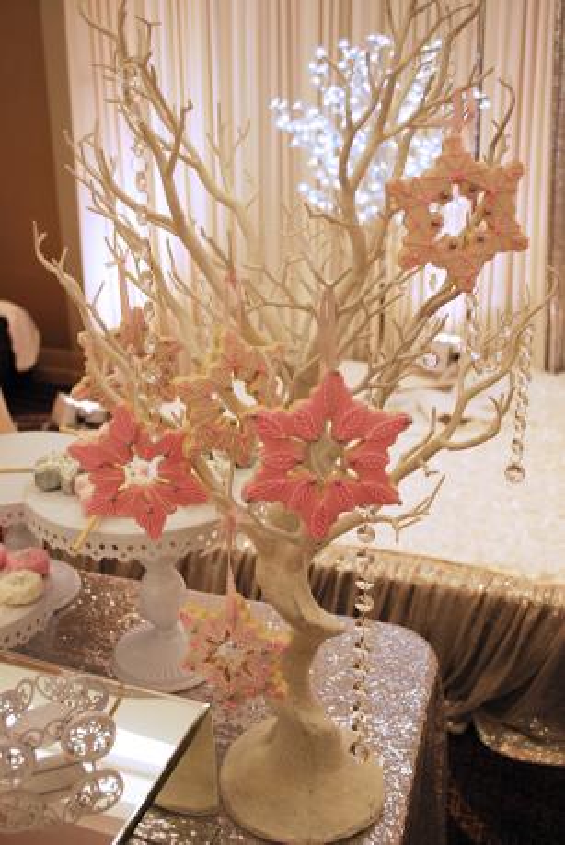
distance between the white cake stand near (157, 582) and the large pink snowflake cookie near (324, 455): 40.4 cm
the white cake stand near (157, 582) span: 23.3 cm
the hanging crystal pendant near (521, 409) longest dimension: 13.5 cm
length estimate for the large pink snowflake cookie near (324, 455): 11.9 cm
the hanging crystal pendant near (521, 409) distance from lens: 128.6 cm
